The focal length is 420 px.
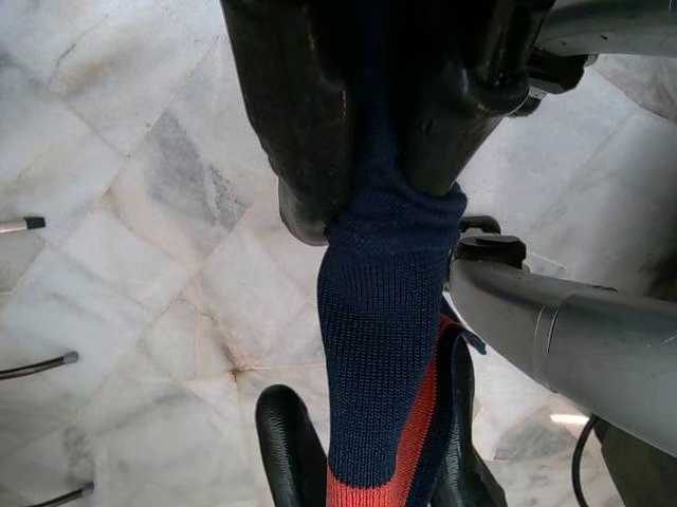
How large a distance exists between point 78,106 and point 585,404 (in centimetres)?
93.7

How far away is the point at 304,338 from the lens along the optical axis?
91.8 centimetres

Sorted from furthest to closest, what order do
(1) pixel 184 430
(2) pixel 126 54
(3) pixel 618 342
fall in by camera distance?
(1) pixel 184 430 > (2) pixel 126 54 > (3) pixel 618 342

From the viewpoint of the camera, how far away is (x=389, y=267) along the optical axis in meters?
0.076

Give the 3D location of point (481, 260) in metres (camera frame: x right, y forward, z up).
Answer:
(0.155, 0.457, 0.002)

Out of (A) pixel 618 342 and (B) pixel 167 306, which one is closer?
(A) pixel 618 342

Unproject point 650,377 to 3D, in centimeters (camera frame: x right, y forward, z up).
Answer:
(17.2, 23.1, -6.4)

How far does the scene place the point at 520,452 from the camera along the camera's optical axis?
985 millimetres

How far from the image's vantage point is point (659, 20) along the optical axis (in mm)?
291

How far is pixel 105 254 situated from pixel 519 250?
0.817 meters

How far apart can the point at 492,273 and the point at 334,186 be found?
371 mm

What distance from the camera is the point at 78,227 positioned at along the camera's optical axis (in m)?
0.876

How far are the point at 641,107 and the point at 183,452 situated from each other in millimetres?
1236

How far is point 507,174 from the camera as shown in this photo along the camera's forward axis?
2.619ft

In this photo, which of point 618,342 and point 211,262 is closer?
point 618,342

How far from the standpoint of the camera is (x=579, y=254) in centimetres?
84.8

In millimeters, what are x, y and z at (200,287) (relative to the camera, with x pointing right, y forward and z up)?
(-296, 894, -55)

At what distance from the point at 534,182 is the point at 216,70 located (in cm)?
63.3

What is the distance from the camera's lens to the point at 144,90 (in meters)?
0.782

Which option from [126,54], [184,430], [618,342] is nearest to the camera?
[618,342]

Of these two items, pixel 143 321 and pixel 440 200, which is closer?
pixel 440 200

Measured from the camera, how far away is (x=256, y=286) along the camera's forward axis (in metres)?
0.885

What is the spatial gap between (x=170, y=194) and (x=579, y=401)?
0.780 m
